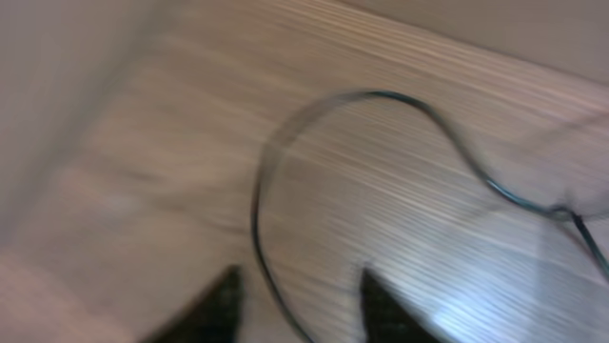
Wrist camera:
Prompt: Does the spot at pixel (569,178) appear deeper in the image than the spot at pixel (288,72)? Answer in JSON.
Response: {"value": false}

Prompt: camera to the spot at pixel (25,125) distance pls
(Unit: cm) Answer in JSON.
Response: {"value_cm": 27.9}

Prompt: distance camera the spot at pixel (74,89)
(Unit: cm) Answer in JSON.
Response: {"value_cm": 30.2}

